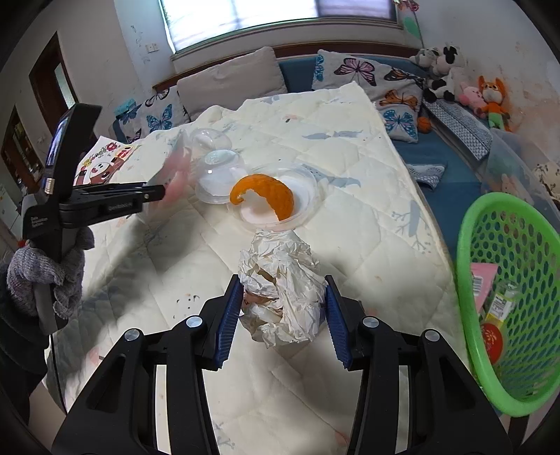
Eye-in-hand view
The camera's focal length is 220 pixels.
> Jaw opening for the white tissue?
4.0 cm.
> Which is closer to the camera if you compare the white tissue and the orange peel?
The white tissue.
